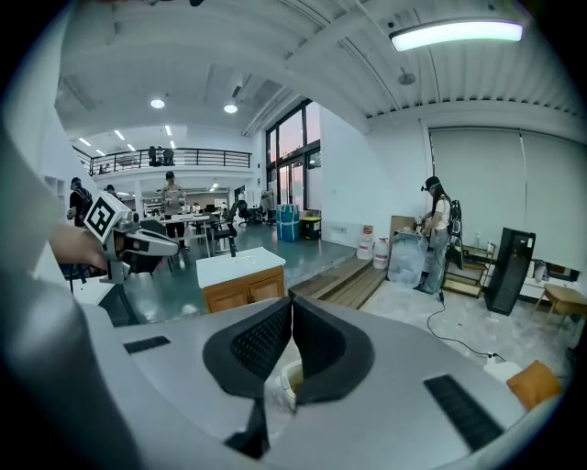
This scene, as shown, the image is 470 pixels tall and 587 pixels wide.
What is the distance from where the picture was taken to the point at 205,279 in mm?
741

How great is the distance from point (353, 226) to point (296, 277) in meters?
1.71

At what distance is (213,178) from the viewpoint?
20.029 feet

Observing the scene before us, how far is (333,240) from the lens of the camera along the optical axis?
3.20 metres

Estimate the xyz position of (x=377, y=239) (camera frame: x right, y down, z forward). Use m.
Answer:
(1.616, 0.138, 2.503)

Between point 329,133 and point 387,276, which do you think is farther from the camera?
point 329,133

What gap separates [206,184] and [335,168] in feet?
21.40

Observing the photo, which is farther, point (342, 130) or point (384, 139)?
point (342, 130)

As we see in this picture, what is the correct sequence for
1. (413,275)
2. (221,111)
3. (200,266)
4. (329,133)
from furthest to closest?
1. (221,111)
2. (329,133)
3. (413,275)
4. (200,266)

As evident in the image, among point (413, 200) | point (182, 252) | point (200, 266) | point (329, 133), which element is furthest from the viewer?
point (329, 133)

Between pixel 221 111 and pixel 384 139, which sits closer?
pixel 384 139

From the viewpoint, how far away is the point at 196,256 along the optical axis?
7.567ft

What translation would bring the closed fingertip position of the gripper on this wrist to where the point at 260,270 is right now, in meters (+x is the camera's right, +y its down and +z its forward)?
(-0.221, 0.205, 0.806)

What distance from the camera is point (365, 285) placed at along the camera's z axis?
1.74m

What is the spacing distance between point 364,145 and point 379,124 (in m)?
0.52

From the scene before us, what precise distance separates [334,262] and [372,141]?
243.8cm

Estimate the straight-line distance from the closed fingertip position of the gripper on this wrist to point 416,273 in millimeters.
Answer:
2333

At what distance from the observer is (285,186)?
5229mm

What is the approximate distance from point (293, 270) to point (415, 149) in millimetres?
2820

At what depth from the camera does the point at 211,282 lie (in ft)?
2.37

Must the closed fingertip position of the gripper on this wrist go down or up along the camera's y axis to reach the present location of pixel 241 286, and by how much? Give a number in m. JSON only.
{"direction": "down", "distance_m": 0.300}

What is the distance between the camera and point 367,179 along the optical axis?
250.5 centimetres

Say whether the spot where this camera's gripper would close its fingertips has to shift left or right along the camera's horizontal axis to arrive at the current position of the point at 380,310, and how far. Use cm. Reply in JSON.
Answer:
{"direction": "right", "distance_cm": 99.6}

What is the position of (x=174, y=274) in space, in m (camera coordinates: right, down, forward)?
(-1.727, 0.617, 1.603)

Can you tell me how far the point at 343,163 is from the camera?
2.86 metres

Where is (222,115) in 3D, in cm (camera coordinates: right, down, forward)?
(-328.8, -532.1, 483.7)

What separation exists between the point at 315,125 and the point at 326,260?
4.09 metres
